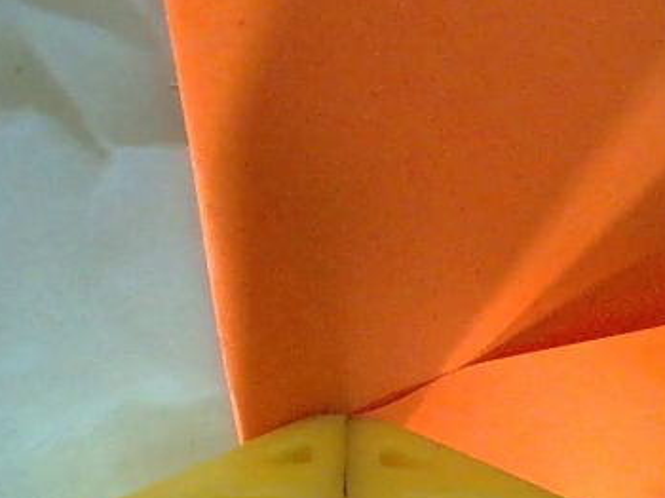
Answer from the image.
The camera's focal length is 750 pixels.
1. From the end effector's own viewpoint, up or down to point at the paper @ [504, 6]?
up
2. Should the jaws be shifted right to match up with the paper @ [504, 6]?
yes
